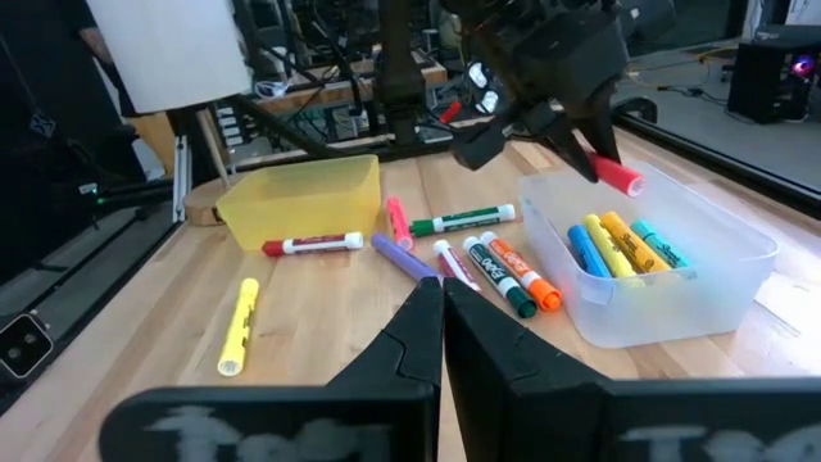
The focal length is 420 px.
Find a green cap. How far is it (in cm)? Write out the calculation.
Location: (522, 303)
Edges: (512, 287), (532, 316)
Size in the image = sqrt((532 - 512)^2 + (316 - 287)^2) = 35 px
Actual size ≈ 2.7 cm
Distance from the camera = focal length * actual size / size in the image = 420 * 2.7 / 35 = 32.4 cm
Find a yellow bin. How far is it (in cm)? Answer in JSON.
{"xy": [305, 199], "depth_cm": 47.6}
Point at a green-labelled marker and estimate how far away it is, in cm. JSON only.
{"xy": [485, 262], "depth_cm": 38.5}
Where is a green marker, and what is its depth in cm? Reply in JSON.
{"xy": [500, 213], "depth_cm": 47.6}
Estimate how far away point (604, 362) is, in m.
0.28
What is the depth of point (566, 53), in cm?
25.3
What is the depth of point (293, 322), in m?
0.38
